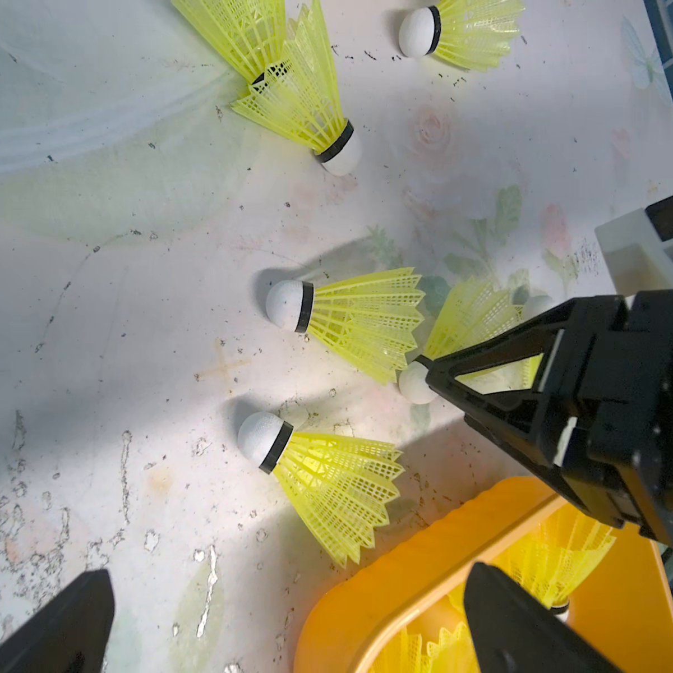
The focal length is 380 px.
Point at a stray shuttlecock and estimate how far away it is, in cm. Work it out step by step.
Location: (466, 31)
Edge pixels: (399, 35), (517, 35)
Apparent span = 517 - 399 = 118 px
Actual span ≈ 8.6 cm
Depth = focal length × actual span / apparent span = 380 × 8.6 / 118 = 27.7 cm
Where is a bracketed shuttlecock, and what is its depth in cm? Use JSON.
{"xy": [294, 101], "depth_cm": 20.5}
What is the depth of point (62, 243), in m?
0.182
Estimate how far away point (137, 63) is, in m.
0.205
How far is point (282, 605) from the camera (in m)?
0.208
